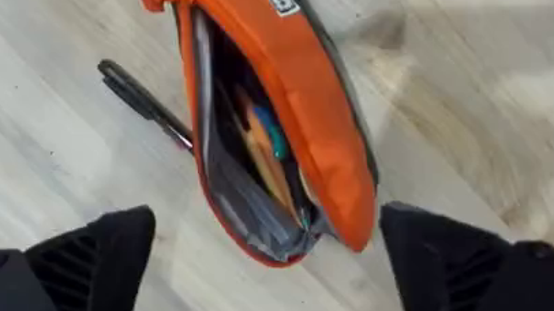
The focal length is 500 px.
How far does the camera sit from the spot at [300, 243]?

346 mm

Which is at a greater distance from the camera, the spot at [191, 262] or the bag seen at [292, 81]?

The spot at [191, 262]

what's the real distance the bag seen at [292, 81] to the spot at [40, 145]

250 mm

What is the depth value of the spot at [154, 40]?

376 mm

